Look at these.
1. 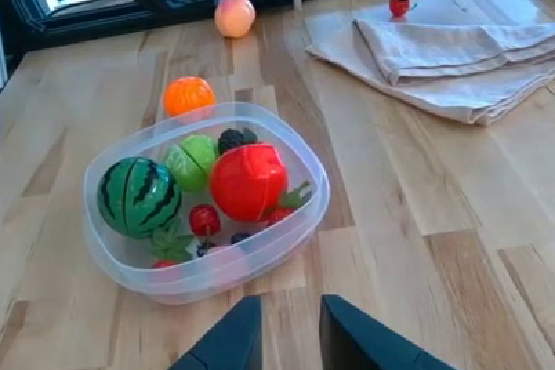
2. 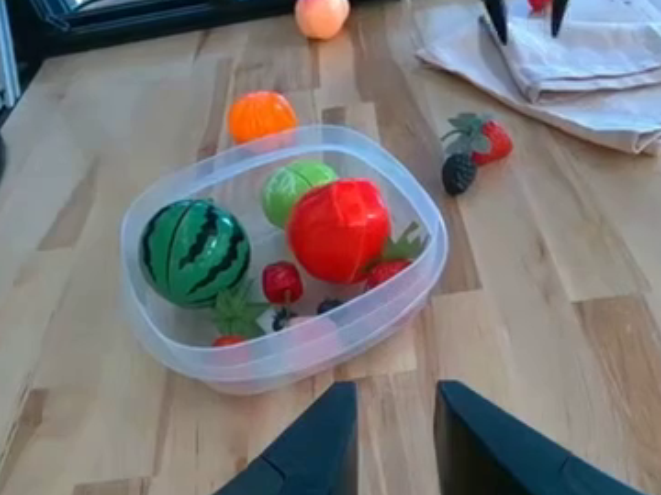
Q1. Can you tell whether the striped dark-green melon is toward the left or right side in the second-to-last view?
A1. left

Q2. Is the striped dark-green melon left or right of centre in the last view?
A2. left

